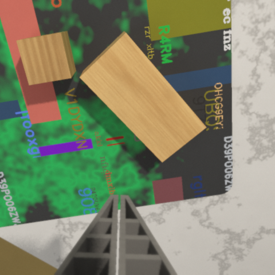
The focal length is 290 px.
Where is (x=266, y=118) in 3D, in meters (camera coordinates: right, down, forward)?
(0.112, -0.016, 0.259)

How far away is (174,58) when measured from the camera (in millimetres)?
231

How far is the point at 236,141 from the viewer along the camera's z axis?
265 mm

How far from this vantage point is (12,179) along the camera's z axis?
260 millimetres

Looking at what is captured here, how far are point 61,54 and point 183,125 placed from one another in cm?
10.3

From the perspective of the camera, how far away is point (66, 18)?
21.3 centimetres

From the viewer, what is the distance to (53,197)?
0.27 metres

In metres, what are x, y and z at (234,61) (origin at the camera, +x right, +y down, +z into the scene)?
(0.078, -0.062, 0.237)

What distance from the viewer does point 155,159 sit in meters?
0.26

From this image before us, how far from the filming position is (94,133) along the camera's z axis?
0.25 metres

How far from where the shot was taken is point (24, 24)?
0.693ft

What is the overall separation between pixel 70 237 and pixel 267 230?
0.20 meters

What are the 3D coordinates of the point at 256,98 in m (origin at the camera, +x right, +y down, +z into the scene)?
(0.101, -0.033, 0.251)

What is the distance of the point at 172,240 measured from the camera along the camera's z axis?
0.995 feet

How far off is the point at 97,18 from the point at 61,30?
0.03m
